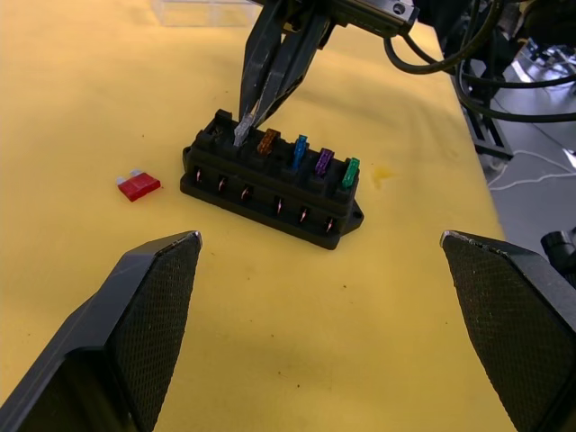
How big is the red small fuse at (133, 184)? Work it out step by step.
Real span ≈ 1.8 cm
Endpoints: (121, 191), (150, 176)
Span in pixels = √((150 - 121)² + (191 - 176)²) = 33 px
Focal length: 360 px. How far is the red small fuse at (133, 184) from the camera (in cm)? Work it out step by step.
Distance from the camera = focal length · real span / span in pixels = 360 · 1.8 / 33 = 19.6 cm
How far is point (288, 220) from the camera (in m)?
0.194
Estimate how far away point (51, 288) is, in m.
0.156
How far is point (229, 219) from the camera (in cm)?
20.2
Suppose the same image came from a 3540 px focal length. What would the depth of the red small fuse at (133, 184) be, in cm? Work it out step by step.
Distance from the camera = focal length · real span / span in pixels = 3540 · 1.8 / 33 = 193.1 cm
